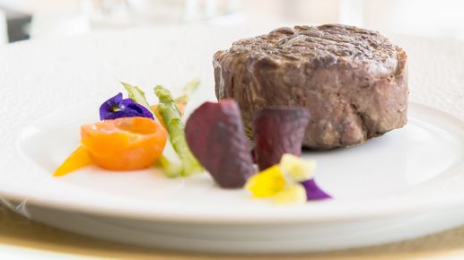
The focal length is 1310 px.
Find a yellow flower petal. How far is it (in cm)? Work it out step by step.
Position in the image: (266, 183)
Endpoints: (249, 190), (283, 176)
Apparent span = √((283 - 249)² + (190 - 176)²) = 37 px
Real span ≈ 1.3 cm
Depth = focal length × real span / apparent span = 1310 × 1.3 / 37 = 46.0 cm
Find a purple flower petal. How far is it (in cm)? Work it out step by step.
Position in the image: (122, 108)
Endpoints: (99, 108), (150, 111)
Apparent span = √((150 - 99)² + (111 - 108)²) = 51 px
Real span ≈ 2.2 cm
Depth = focal length × real span / apparent span = 1310 × 2.2 / 51 = 56.5 cm
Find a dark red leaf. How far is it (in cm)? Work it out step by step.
Position in the image: (221, 143)
Endpoints: (205, 103), (238, 186)
Apparent span = √((238 - 205)² + (186 - 103)²) = 89 px
Real span ≈ 3.3 cm
Depth = focal length × real span / apparent span = 1310 × 3.3 / 89 = 48.6 cm
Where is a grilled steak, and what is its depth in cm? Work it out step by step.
Position in the image: (320, 80)
Endpoints: (213, 64), (407, 94)
Apparent span = √((407 - 213)² + (94 - 64)²) = 196 px
Real span ≈ 8.1 cm
Depth = focal length × real span / apparent span = 1310 × 8.1 / 196 = 54.1 cm
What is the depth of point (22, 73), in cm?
64.7
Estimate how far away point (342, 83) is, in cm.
53.4
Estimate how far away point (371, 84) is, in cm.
53.8
